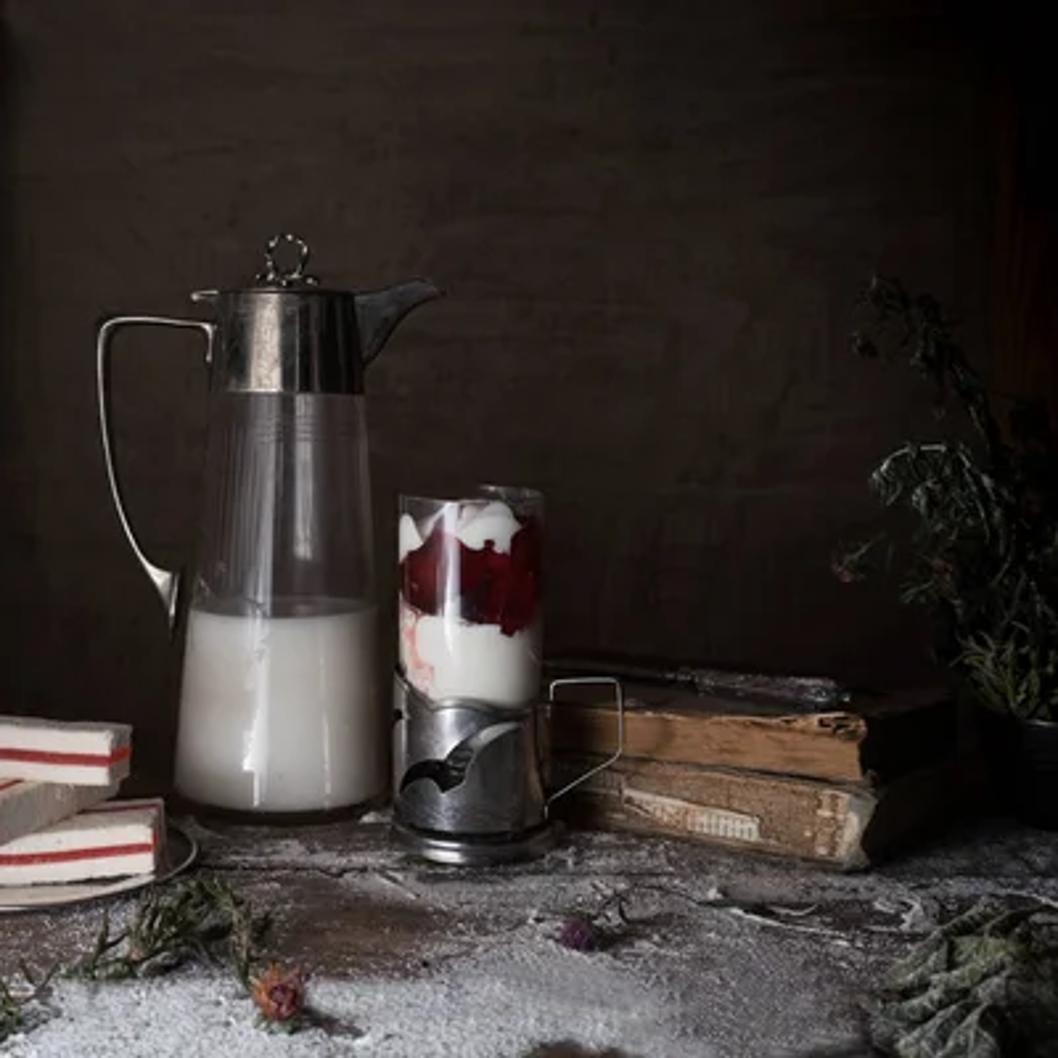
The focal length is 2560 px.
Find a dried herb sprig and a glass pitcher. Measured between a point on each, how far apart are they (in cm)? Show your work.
Dried herb sprig: at (982, 522), depth ≈ 129.7 cm
Glass pitcher: at (279, 548), depth ≈ 133.3 cm
Difference across the image ≈ 35.9 cm
Depth difference = 133.3 − 129.7 = 3.6 cm
Distance = √(difference across the image² + depth difference²) = √(35.9² + 3.6²) = 36.1 cm
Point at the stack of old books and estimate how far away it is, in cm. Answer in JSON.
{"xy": [763, 771], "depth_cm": 128.3}
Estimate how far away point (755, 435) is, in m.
1.523
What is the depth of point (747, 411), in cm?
152.2
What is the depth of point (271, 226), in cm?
152.8
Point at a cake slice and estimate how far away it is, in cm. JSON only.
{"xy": [62, 850], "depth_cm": 121.4}
